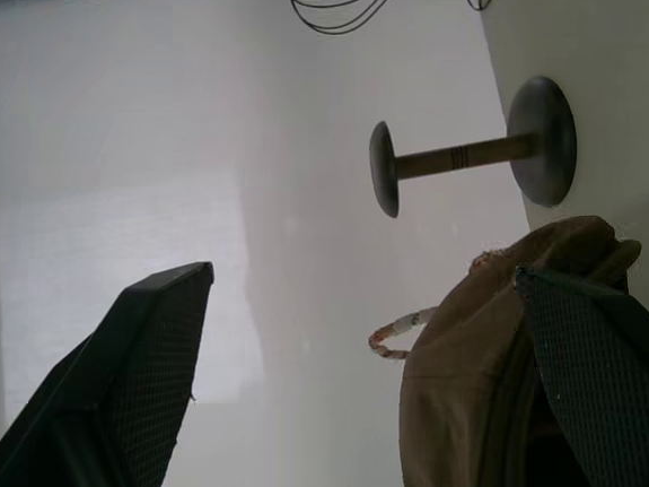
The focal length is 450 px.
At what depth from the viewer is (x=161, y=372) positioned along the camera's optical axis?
0.074 meters

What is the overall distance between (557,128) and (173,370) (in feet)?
1.714

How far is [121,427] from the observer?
0.062 m

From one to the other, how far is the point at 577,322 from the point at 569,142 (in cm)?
47.1

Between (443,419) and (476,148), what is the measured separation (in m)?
0.426

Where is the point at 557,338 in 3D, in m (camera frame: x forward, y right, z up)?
(0.090, 0.046, -0.019)

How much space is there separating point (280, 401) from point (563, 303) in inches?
29.07

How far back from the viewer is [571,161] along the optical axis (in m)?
0.489

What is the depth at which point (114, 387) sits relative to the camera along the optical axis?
0.060 meters

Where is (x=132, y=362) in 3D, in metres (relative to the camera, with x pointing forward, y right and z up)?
(0.064, -0.028, -0.017)

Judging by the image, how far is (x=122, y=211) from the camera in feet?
2.673

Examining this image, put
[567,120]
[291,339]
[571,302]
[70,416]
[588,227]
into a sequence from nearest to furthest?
1. [70,416]
2. [571,302]
3. [588,227]
4. [567,120]
5. [291,339]

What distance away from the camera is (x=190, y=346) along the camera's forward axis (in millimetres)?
88

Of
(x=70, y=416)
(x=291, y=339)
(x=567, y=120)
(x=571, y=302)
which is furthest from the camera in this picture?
(x=291, y=339)

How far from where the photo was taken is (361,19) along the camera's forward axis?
0.787 metres

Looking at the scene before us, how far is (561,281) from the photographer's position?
0.090 meters

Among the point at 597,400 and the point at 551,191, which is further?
the point at 551,191

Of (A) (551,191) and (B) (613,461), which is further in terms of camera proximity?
(A) (551,191)

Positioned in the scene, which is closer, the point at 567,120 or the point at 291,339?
the point at 567,120

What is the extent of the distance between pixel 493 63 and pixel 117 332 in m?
0.701

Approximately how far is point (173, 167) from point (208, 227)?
130mm

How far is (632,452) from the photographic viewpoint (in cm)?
6.9

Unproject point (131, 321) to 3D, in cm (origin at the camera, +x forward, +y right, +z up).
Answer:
(6.8, -3.0, -1.2)
